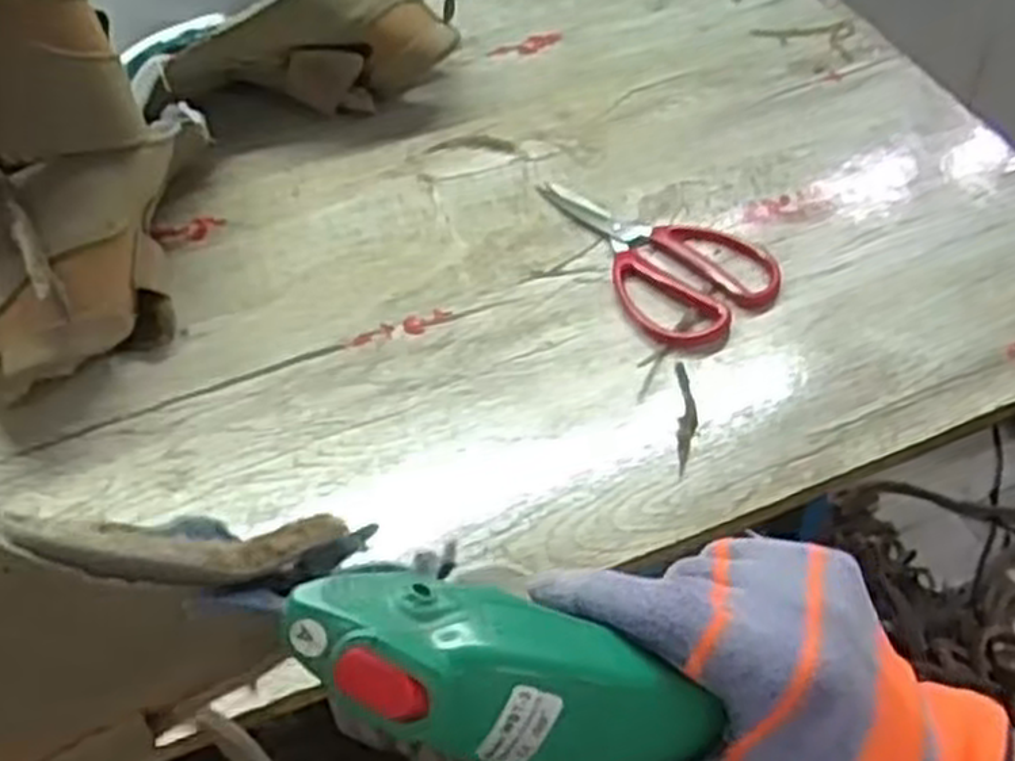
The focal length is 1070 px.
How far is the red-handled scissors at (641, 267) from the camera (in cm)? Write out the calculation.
Opposite edges: (540, 196), (780, 266)
Physical size across the line of sight ~ 16.9 cm
Apparent size = sqrt((780 - 540)**2 + (266 - 196)**2) = 250 px
Depth = focal length * physical size / apparent size = 1070 * 16.9 / 250 = 72.3 cm
